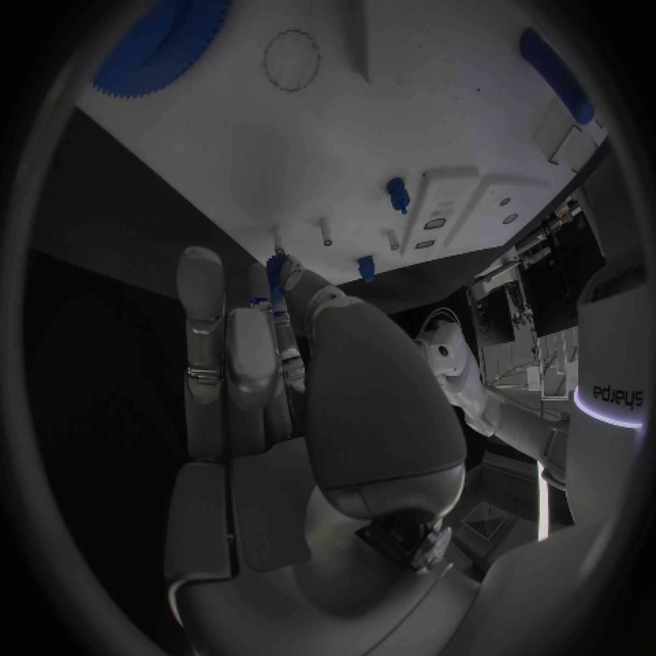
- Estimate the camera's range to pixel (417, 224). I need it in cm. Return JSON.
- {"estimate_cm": 15.5}
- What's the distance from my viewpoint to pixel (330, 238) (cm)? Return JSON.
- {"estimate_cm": 14.0}
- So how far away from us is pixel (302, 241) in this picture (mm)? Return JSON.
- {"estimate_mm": 166}
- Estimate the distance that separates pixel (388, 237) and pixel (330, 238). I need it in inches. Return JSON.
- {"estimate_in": 3.0}
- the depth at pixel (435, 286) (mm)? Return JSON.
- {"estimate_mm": 404}
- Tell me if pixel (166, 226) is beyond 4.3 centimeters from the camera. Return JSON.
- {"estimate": true}
